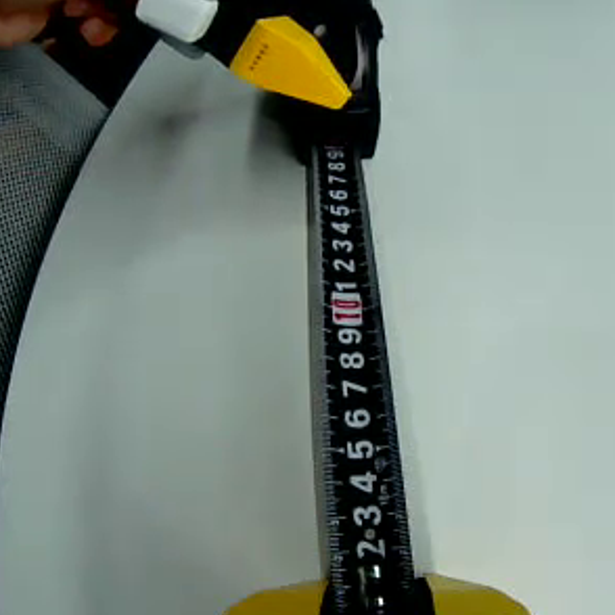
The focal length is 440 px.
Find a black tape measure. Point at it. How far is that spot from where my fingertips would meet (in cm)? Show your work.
Where the fingertips would meet: at (376, 574), depth ≈ 12.5 cm
Black tape measure: at (362, 505), depth ≈ 11.8 cm
Ahead = object depth - fingertip depth = 11.8 - 12.5 = -0.7 cm
Right of the fingertips ≈ -0.4 cm
Down from the fingertips ≈ -2.5 cm
Total distance = sqrt(ahead^2 + right^2 + down^2) = sqrt((-0.7)^2 + (-0.4)^2 + (-2.5)^2) = 2.6 cm
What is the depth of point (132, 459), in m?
0.147
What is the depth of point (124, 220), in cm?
19.8
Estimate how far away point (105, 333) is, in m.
0.170
